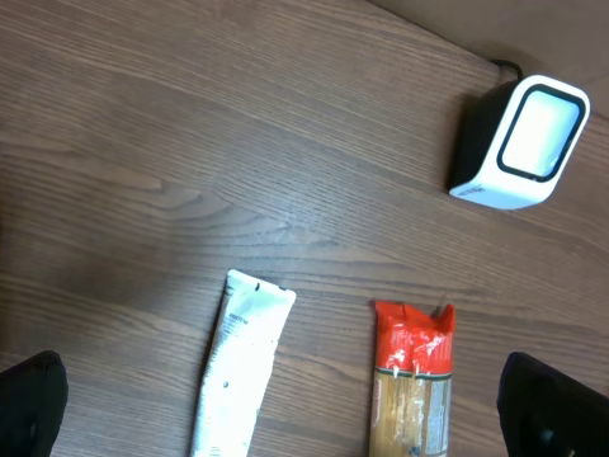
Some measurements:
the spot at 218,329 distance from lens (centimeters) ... 38.5
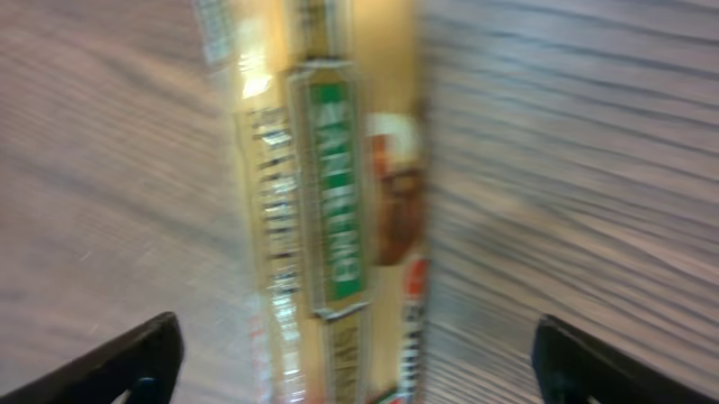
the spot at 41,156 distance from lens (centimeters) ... 19.1
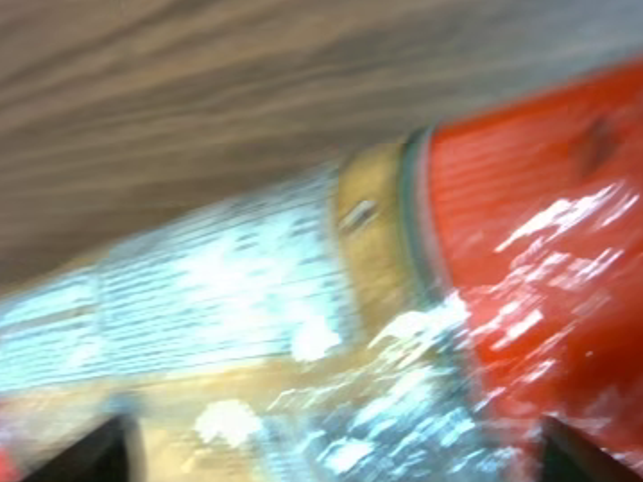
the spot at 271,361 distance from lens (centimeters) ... 13.0
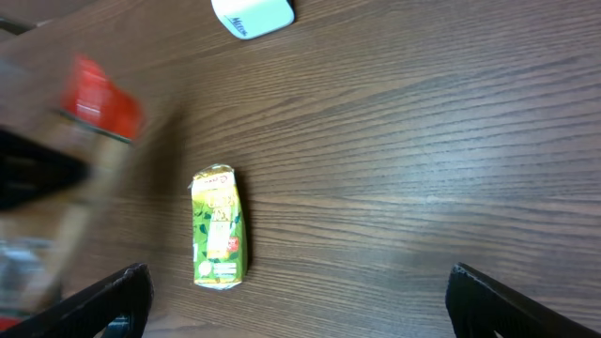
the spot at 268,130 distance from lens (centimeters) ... 38.2
